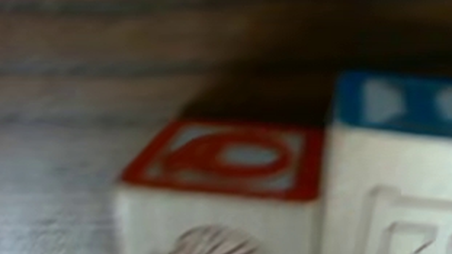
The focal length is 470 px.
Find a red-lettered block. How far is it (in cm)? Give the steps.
Position in the image: (218, 192)
Edge pixels: (120, 230), (316, 242)
Apparent size = √((316 - 120)² + (242 - 230)²) = 196 px
Actual size ≈ 2.9 cm
Depth = focal length × actual size / apparent size = 470 × 2.9 / 196 = 7.0 cm
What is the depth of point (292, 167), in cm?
7.3
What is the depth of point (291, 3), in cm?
8.1
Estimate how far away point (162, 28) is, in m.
0.087
